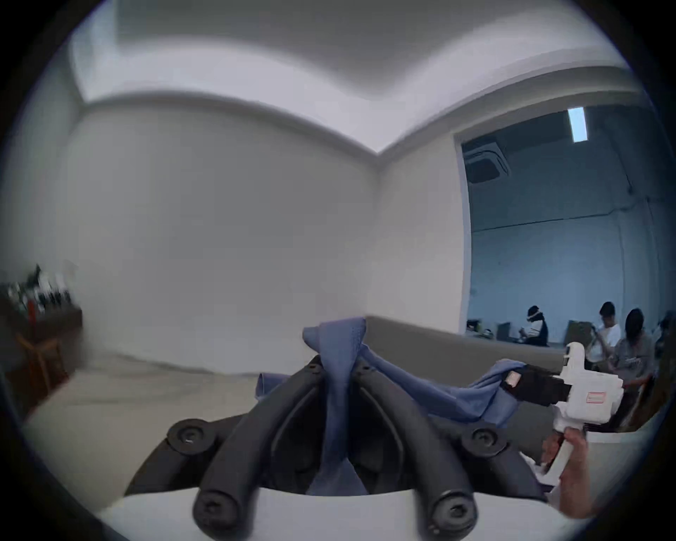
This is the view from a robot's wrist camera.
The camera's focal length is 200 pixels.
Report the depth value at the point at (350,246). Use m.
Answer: 1.61
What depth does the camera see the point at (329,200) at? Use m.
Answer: 1.54
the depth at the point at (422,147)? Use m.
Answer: 1.32
